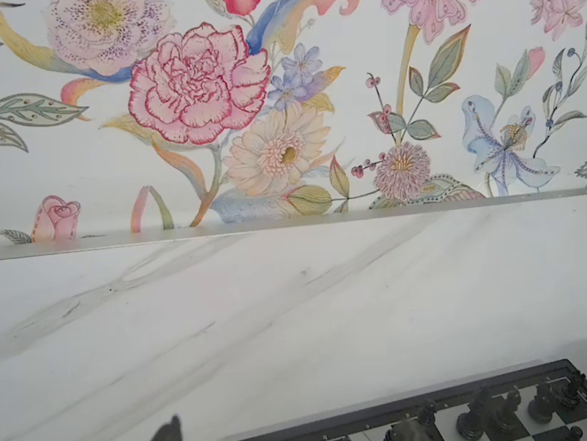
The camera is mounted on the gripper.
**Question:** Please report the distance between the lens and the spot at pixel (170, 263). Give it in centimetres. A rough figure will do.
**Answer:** about 53 cm

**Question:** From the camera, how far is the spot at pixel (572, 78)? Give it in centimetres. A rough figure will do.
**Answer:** about 69 cm

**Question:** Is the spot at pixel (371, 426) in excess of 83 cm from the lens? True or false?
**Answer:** false

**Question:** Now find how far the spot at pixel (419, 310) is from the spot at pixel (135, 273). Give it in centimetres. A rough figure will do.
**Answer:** about 30 cm

